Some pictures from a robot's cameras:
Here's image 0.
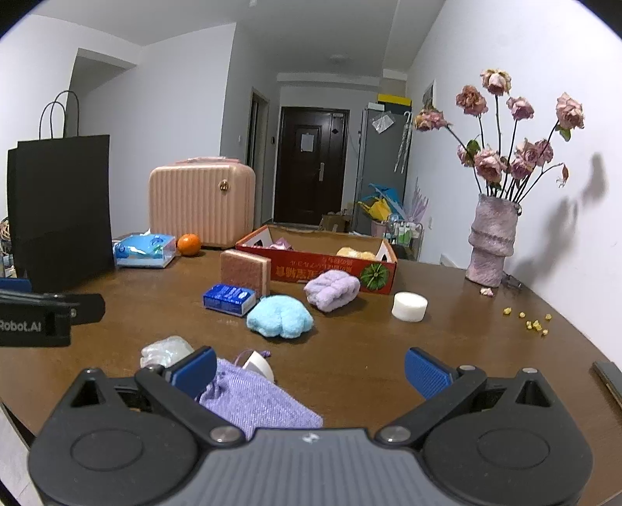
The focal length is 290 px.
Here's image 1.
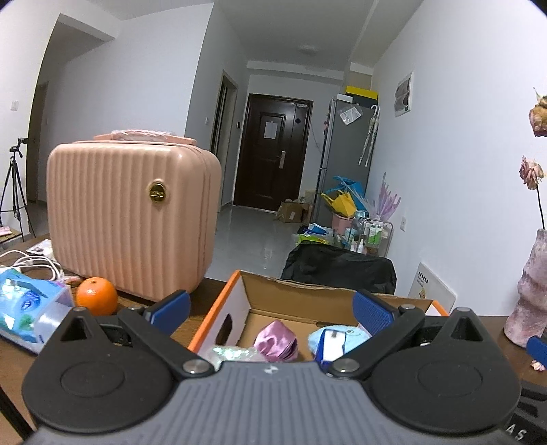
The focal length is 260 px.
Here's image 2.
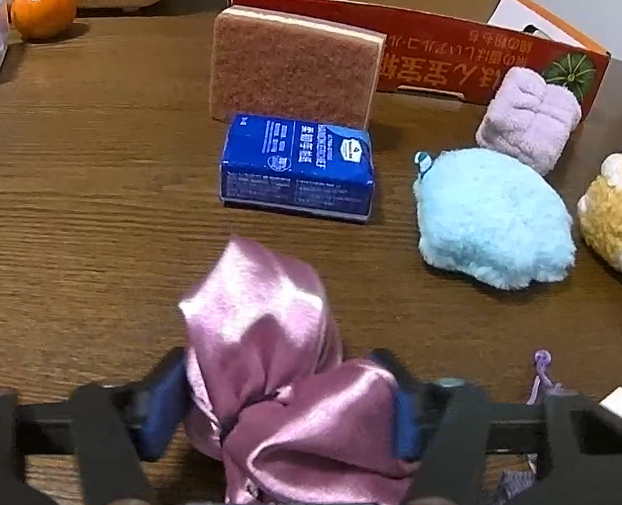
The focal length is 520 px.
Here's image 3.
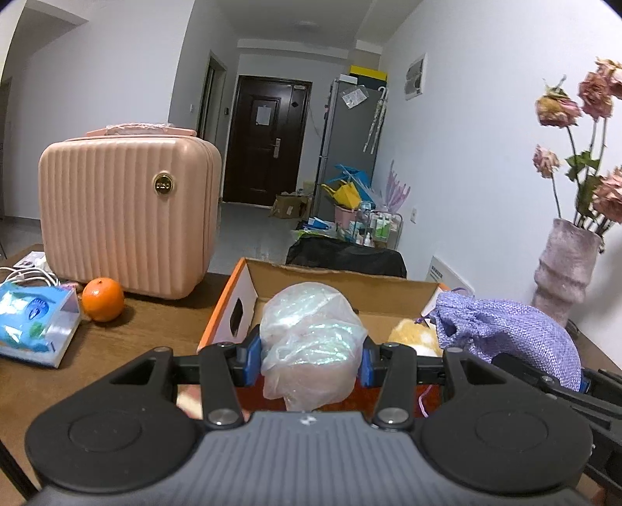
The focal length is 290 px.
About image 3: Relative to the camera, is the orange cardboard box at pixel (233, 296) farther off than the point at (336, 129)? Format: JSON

{"answer": false}

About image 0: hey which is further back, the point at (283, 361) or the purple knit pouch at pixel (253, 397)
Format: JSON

{"answer": "point at (283, 361)"}

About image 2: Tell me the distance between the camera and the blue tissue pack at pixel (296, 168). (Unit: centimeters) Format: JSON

{"answer_cm": 24.2}

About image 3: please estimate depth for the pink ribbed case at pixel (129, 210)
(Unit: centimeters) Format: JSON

{"answer_cm": 33.0}

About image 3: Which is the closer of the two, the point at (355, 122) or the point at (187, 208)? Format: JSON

{"answer": "point at (187, 208)"}

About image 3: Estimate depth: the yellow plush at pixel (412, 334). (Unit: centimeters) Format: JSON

{"answer_cm": 32.0}

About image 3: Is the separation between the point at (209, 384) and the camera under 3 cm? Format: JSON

{"answer": false}

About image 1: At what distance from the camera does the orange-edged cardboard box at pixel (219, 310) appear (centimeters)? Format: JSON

{"answer_cm": 27.2}

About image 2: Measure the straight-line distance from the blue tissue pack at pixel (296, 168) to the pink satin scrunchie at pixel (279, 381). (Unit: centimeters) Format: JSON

{"answer_cm": 13.5}

